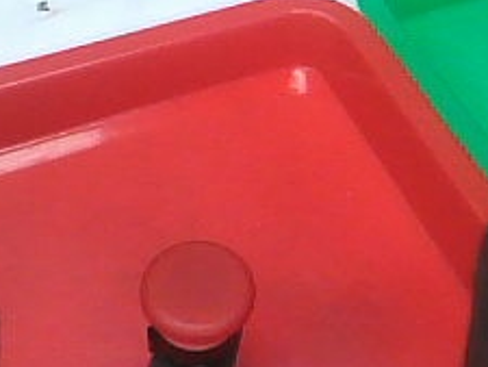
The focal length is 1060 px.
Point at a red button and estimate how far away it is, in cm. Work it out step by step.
Pixel: (196, 283)
Opposite edges: (159, 254), (236, 331)
Size in pixels = √((236 − 159)² + (331 − 254)²) = 109 px
Physical size ≈ 3.6 cm
Depth = focal length × physical size / size in pixels = 1060 × 3.6 / 109 = 35.0 cm
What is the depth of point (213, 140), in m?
0.49
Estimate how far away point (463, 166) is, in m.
0.46
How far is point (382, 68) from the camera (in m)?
0.49
